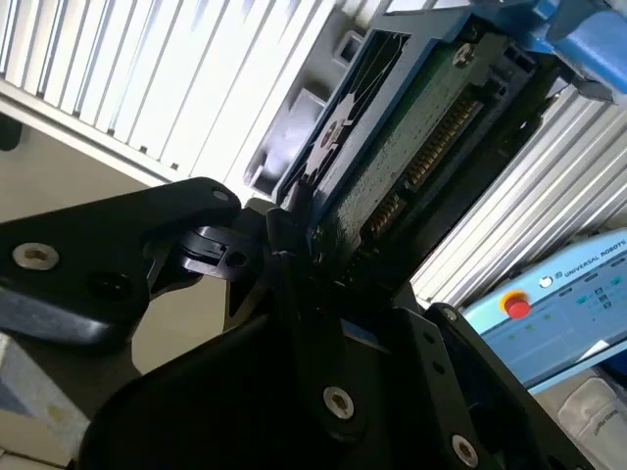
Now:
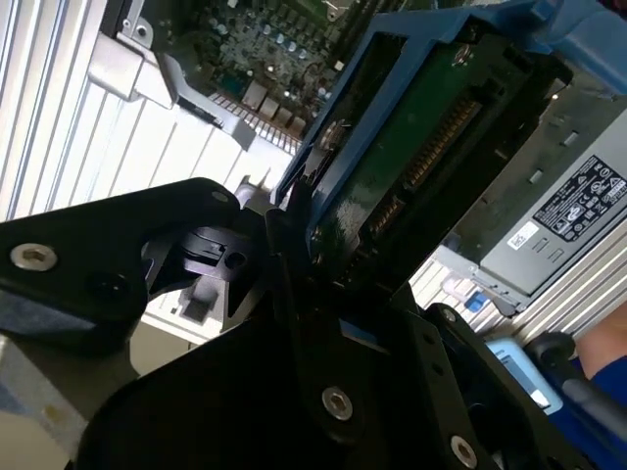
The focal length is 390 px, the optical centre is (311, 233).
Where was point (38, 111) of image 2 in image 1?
out of view
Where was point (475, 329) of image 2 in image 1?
[584, 221]
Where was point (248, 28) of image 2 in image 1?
out of view
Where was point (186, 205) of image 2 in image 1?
on the gripper
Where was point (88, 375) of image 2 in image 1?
on the gripper
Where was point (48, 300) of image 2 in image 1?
on the gripper
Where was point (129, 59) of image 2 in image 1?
out of view
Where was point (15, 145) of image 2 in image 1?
out of view
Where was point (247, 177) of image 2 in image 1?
[337, 4]
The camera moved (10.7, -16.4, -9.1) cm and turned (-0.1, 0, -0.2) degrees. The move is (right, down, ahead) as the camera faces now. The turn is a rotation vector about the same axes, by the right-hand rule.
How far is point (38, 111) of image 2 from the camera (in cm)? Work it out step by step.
In image 1: out of view, so can't triangulate
Estimated depth ≈ 44.6 cm
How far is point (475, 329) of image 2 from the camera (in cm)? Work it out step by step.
In image 1: (584, 221)
Lens distortion: small
Without the rotation = (584, 221) rotated by (0.1, 0, 0.2) degrees = (584, 221)
Parallax in x = 584 - 475 = 109 px
Pixels from centre = 584 - 311 = 273 px
Depth = (focal length × move right - pixels from centre × move ahead) / parallax = (390 × 10.7 - 273 × (-9.1)) / 109 = (4173 - (-2484.3)) / 109 = 6657.3 / 109 = 61.1 cm
